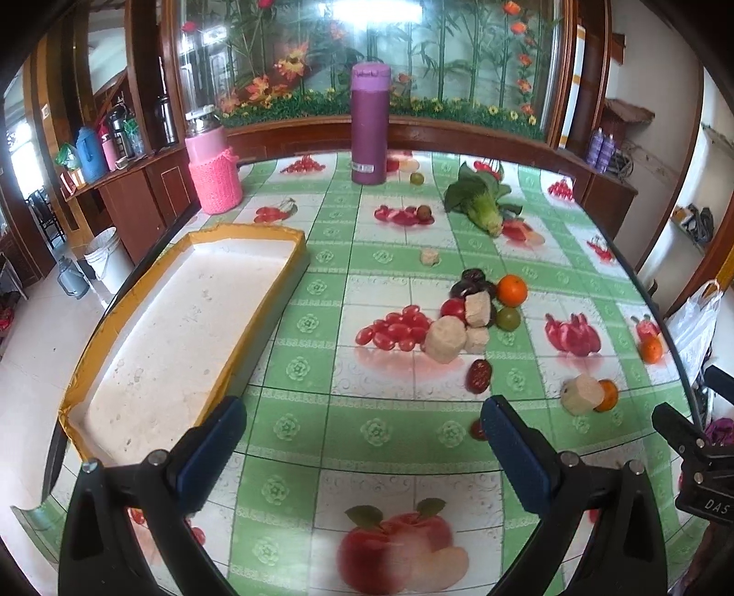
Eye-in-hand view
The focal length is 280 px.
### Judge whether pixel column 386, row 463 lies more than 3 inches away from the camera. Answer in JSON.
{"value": true}

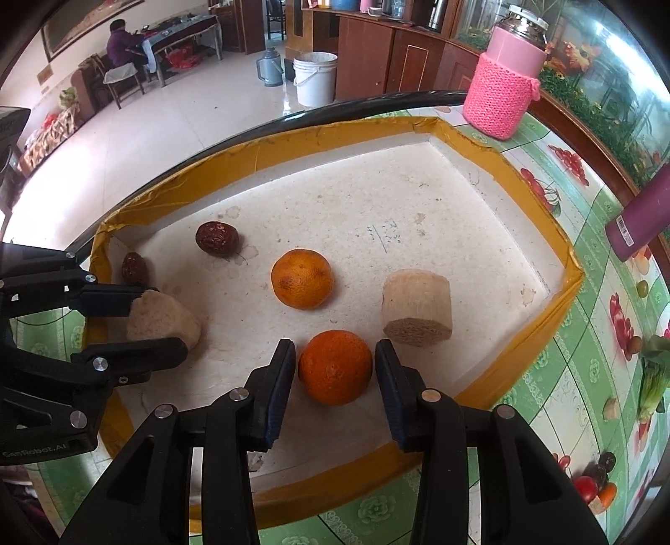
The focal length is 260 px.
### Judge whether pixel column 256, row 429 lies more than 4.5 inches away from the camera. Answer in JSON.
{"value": false}

